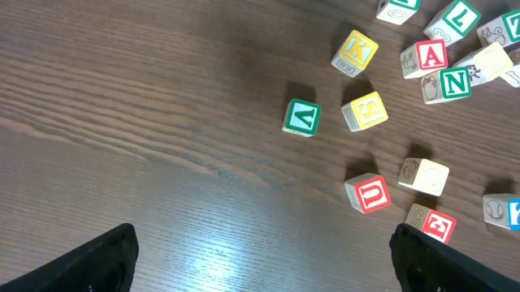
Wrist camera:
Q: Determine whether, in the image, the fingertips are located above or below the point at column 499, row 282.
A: Above
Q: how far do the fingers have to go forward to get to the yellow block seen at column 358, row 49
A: 206 mm
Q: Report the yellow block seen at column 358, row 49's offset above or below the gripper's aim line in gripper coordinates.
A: Up by 44 mm
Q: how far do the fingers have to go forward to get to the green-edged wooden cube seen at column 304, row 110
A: 176 mm
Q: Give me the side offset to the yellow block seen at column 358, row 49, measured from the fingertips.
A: Right by 96 mm
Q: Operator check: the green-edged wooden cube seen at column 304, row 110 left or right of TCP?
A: Right
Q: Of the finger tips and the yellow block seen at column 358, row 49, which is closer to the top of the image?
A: The yellow block seen at column 358, row 49
